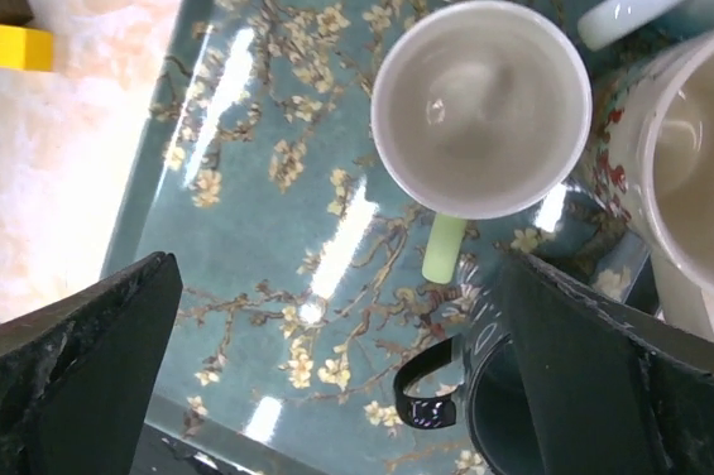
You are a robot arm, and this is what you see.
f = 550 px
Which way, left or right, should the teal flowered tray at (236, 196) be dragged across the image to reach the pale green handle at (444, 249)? right
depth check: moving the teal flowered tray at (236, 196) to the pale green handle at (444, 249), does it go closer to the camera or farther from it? closer
